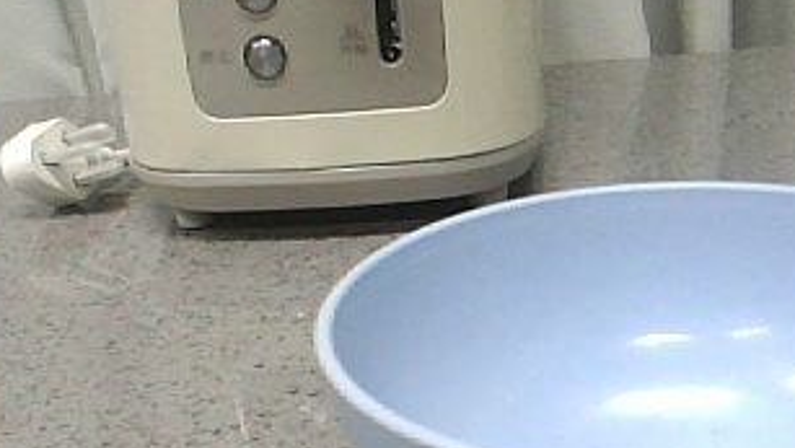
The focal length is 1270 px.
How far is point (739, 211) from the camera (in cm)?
28.7
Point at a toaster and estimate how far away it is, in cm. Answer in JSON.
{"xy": [324, 11], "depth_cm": 40.2}
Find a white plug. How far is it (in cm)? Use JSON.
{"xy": [60, 164], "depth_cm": 47.6}
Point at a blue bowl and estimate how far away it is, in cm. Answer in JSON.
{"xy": [716, 418], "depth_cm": 28.3}
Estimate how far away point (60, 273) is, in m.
0.43
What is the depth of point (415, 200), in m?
0.45
